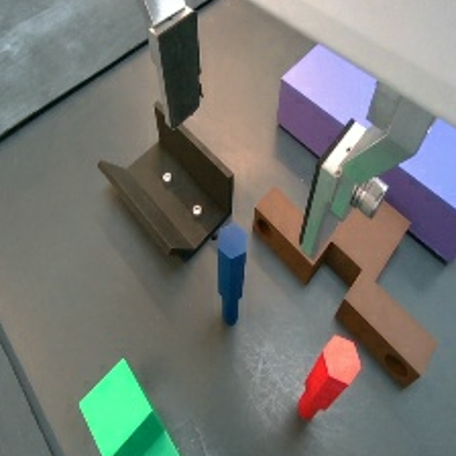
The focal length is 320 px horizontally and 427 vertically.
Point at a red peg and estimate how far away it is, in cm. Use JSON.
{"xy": [336, 367], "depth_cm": 18.4}
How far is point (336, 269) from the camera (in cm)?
32.1
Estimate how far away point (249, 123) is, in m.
0.416
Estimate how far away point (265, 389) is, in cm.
27.6
